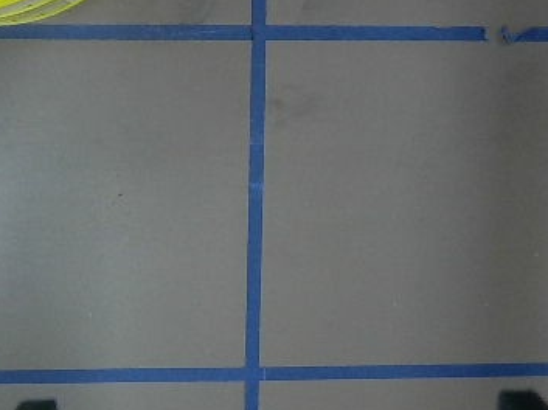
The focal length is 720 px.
Seen from the camera, pixel x=499, y=123 lies at a depth of 50.1 cm.
In camera coordinates, pixel x=398, y=252 has a depth of 51.4 cm.
Pixel x=382, y=221 appears at a camera distance of 50.7 cm.
The vector from pixel x=398, y=252 to pixel x=45, y=330 has a length of 25.1 cm.
The picture puts pixel x=140, y=134 at a depth of 47.6 cm.
